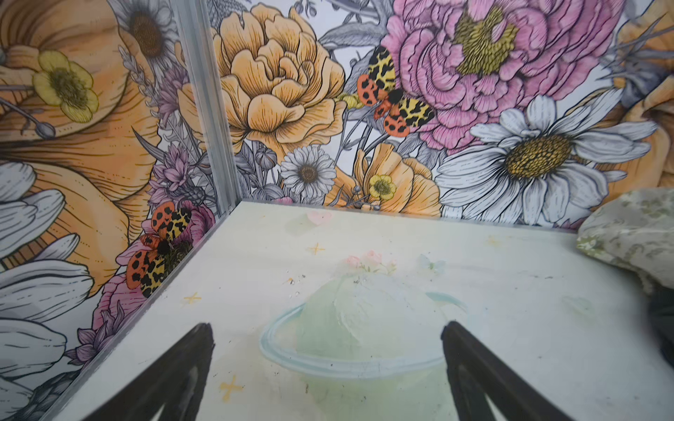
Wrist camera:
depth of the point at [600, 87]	384mm
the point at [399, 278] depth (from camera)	366mm
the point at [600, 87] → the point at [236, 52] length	623mm
